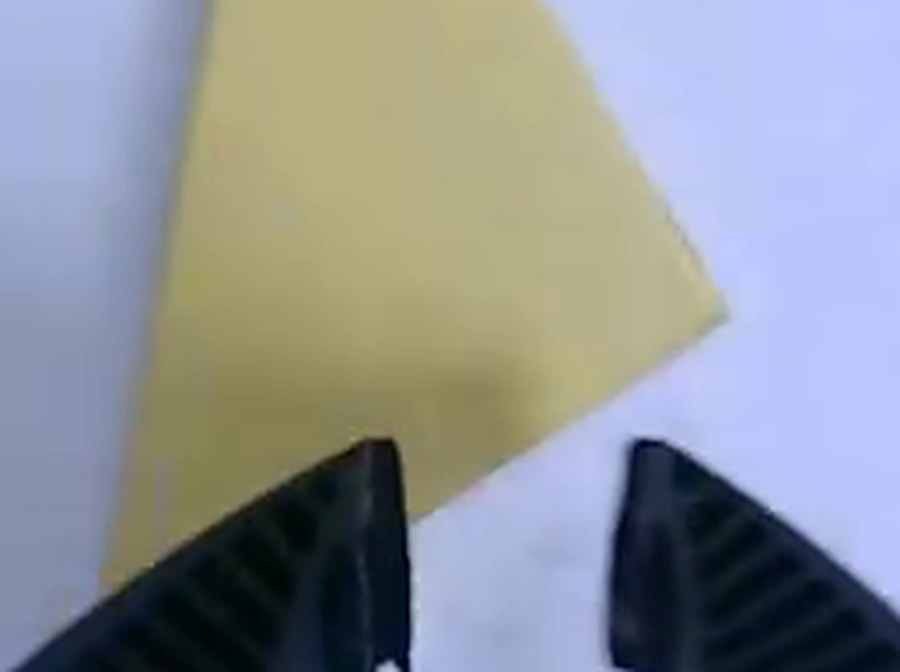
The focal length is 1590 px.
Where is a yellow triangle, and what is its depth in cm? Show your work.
Pixel: (432, 253)
Edge pixels: (199, 91), (643, 172)
Apparent size = √((643 - 199)² + (172 - 91)²) = 451 px
Physical size ≈ 4.4 cm
Distance = focal length · physical size / apparent size = 1590 · 4.4 / 451 = 15.5 cm
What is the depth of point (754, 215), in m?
0.162
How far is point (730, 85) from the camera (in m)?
0.158
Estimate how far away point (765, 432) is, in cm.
16.8
